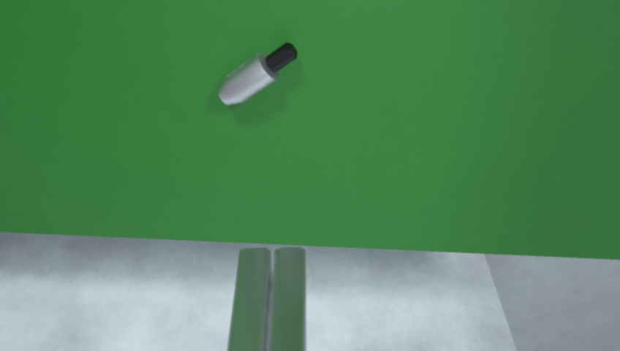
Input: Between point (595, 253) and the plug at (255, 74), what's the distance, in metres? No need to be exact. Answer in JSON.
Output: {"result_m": 0.25}
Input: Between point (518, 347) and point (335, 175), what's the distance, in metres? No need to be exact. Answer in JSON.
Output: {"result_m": 1.93}
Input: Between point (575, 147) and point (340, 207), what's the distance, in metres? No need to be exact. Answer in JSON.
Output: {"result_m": 0.13}
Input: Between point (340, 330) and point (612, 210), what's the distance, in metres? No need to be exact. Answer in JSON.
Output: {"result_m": 0.30}
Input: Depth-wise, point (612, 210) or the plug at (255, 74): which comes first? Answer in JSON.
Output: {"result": "plug at (255, 74)"}
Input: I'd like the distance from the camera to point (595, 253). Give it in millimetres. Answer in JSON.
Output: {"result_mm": 308}
